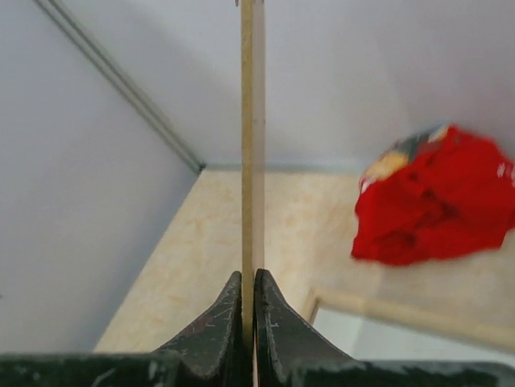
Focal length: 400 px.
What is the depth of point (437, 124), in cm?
60.6
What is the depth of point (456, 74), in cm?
52.2
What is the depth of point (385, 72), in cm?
56.8
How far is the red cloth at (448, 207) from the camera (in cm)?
54.0
